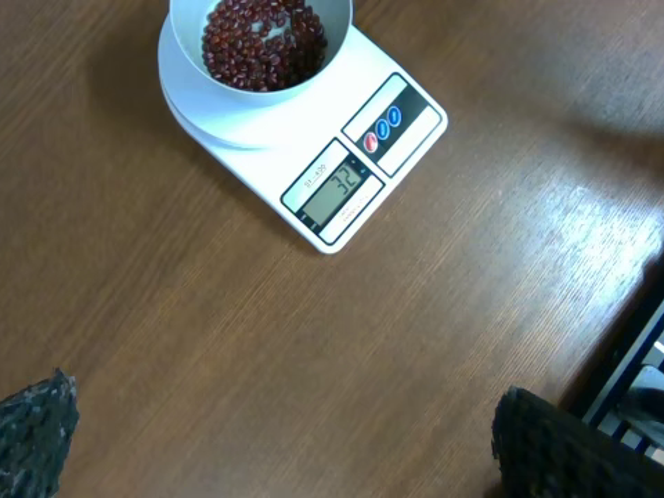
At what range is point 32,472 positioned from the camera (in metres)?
0.077

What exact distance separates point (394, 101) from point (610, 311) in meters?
0.251

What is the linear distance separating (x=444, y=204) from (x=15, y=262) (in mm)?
353

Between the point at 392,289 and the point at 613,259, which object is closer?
the point at 392,289

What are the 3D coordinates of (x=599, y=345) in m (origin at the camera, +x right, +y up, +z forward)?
(0.220, -0.080, 0.389)

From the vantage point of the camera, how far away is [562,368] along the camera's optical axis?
38.3 cm

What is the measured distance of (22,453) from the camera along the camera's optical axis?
0.238 ft

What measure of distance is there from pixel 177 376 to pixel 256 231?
13.1cm

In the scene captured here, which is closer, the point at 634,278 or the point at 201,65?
the point at 201,65

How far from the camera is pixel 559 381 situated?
1.253 feet

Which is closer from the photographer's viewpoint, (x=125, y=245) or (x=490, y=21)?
(x=125, y=245)

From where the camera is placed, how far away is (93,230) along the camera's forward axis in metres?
0.347

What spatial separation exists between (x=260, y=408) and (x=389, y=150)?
0.752 feet

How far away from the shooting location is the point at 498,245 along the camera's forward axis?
38.6 cm

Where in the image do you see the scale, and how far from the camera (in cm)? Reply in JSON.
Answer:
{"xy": [375, 139], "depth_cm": 36.2}

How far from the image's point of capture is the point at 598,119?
0.408m

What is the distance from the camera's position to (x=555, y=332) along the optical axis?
38.5 centimetres

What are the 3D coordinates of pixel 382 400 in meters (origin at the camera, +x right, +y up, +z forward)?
(0.039, -0.121, 0.363)
